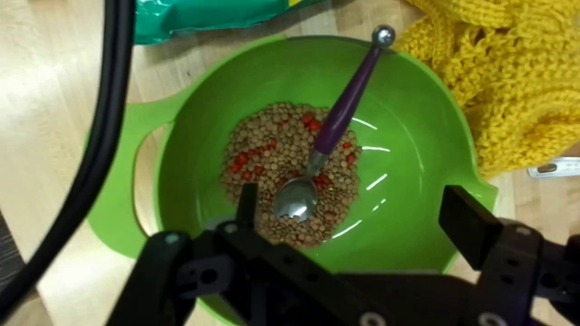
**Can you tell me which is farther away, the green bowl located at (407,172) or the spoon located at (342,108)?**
the green bowl

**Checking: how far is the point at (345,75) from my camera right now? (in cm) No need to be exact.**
22 cm

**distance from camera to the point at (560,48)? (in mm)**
199 mm

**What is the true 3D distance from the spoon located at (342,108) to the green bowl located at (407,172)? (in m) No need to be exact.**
0.09 m

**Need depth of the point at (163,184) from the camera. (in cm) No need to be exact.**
19 cm

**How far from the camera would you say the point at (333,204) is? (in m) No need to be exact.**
0.27 m

